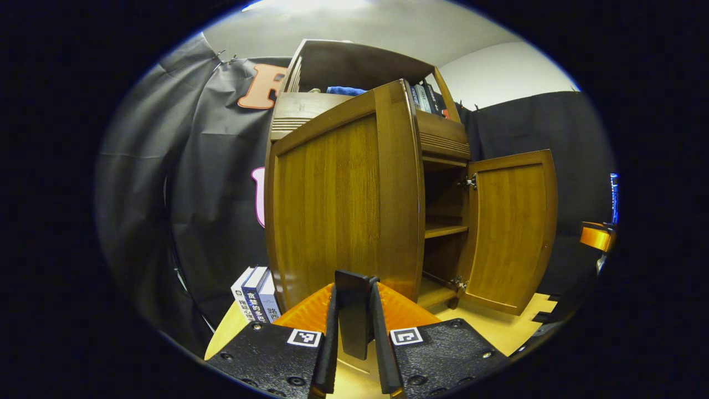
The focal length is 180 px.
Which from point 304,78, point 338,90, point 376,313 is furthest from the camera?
point 304,78

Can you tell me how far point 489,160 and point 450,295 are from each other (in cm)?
50.6

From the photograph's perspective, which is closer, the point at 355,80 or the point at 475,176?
the point at 475,176

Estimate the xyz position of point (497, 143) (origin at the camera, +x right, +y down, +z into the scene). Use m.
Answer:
(1.074, -0.501, 0.919)

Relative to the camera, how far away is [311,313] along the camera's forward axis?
0.09 m

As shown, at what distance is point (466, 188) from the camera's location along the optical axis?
0.45 m

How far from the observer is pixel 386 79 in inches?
24.00

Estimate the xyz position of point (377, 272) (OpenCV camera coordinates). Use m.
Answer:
(0.021, 0.069, 0.142)

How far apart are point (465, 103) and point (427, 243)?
4.927 feet

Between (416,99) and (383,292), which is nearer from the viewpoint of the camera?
(383,292)

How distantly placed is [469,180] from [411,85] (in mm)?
599

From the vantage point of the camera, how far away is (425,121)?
1.290ft

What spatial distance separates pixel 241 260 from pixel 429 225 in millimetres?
722

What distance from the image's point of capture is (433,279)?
60.0cm

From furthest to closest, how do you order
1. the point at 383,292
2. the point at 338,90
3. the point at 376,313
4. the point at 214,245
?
the point at 214,245, the point at 338,90, the point at 383,292, the point at 376,313

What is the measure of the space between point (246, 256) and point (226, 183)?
13.17 inches

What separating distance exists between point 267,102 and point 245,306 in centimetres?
83.8

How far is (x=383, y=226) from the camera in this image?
14.2 cm

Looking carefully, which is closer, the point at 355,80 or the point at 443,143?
the point at 443,143

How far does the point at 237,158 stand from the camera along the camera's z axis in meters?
0.55

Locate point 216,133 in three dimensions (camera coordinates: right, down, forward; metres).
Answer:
(-0.511, -0.293, 0.470)

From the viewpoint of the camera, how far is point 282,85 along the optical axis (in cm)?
31.1

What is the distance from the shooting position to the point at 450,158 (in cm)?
41.7
